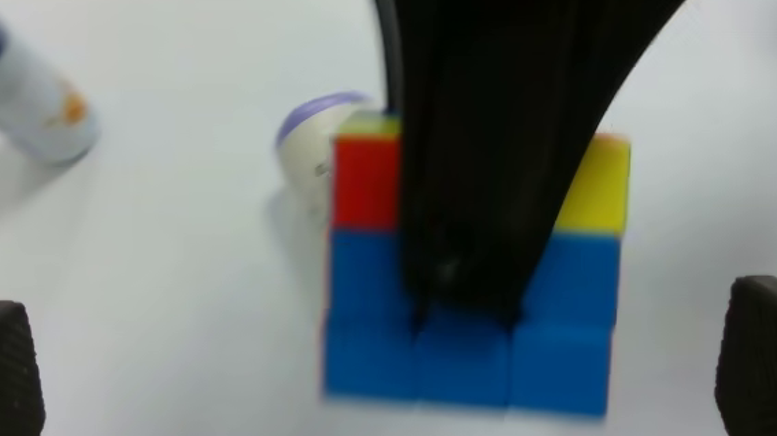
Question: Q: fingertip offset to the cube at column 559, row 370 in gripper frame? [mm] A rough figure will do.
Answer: 36mm right; 28mm down; 32mm forward

